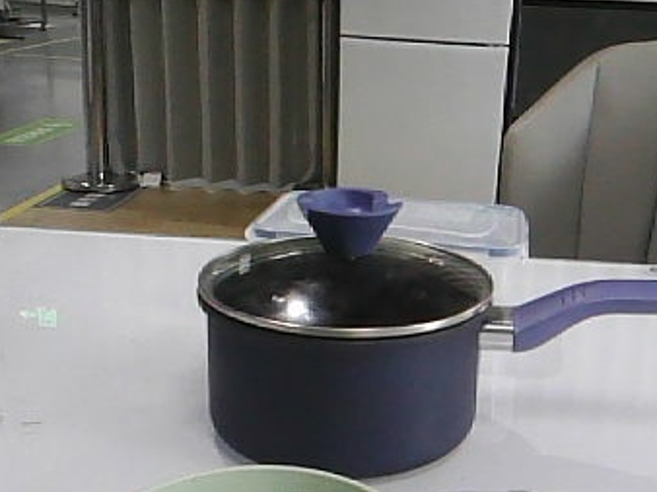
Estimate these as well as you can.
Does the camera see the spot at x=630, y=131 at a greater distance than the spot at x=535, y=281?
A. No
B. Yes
B.
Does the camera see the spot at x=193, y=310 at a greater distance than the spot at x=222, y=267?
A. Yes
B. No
A.
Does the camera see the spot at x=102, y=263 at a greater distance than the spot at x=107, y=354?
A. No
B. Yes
B.
